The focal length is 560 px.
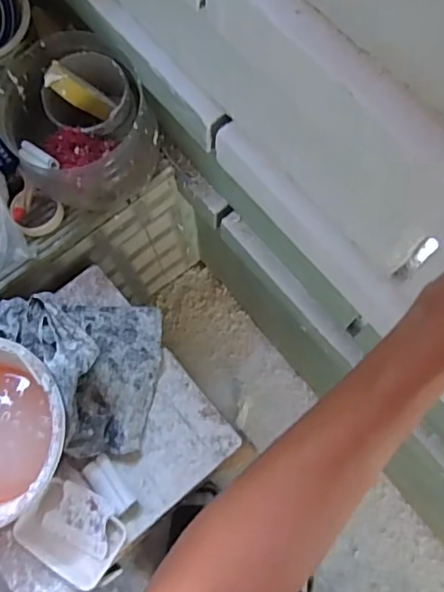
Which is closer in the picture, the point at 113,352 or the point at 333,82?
the point at 333,82

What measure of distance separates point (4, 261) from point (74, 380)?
0.946 ft

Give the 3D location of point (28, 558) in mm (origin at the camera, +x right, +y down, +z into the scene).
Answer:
(-323, 436, 944)

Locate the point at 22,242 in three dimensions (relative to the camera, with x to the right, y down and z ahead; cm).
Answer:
(-35.1, -9.6, 98.6)

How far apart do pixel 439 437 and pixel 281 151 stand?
21.44 inches

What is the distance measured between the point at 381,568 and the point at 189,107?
3.747ft

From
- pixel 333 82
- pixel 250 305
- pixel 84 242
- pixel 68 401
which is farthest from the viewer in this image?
pixel 250 305

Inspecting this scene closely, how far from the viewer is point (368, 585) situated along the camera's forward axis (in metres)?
1.33

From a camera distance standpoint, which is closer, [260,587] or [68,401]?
[260,587]

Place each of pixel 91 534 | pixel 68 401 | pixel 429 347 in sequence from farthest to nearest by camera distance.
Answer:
1. pixel 91 534
2. pixel 68 401
3. pixel 429 347

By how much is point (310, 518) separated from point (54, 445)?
59.5 centimetres

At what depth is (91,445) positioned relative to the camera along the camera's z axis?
3.035 feet

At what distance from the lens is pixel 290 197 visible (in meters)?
0.77

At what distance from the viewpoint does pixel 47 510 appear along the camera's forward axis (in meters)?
0.95

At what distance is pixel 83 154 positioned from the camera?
35.83 inches

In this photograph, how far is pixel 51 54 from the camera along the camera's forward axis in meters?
0.94

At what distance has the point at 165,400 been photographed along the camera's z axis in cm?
101.4

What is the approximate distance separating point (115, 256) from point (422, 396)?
956 millimetres

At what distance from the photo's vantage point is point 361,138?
49.7 centimetres

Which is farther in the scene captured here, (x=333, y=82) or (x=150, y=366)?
(x=150, y=366)

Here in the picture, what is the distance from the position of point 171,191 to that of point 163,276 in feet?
1.21

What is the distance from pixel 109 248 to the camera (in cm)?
113.9

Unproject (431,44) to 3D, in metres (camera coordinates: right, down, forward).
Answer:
(0.167, -0.200, 0.438)
